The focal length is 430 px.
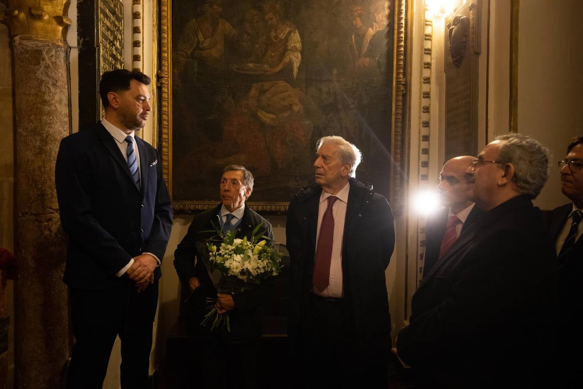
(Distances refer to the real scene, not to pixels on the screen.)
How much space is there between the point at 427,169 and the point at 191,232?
2.69m

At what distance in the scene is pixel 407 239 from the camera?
15.7 feet

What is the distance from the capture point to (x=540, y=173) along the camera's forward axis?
181 centimetres

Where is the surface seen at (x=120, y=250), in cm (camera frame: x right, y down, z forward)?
(-98, 32, 247)

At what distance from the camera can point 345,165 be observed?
3051 millimetres

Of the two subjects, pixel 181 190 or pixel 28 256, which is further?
pixel 181 190

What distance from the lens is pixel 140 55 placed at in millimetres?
4203

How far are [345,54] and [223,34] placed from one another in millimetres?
1338

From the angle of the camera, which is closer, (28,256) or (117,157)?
(117,157)

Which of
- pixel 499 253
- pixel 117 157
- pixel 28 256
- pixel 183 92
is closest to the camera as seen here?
pixel 499 253

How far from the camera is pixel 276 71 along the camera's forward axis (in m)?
4.70

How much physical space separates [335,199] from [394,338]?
2.60 m

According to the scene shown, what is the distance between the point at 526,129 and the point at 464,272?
235cm

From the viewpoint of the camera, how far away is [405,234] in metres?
4.80

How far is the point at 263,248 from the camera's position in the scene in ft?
9.22

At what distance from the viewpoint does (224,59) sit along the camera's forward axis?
4648 millimetres

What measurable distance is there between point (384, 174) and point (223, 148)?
1.81 metres

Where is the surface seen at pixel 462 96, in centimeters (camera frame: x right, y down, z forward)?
(161, -92, 407)

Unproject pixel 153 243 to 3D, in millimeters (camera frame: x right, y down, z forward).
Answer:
(-872, 310, 2738)

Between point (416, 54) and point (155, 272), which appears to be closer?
point (155, 272)

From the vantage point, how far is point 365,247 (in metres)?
2.88

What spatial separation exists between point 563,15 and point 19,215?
4518 mm

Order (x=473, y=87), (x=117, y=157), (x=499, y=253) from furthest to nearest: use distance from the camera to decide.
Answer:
(x=473, y=87) → (x=117, y=157) → (x=499, y=253)
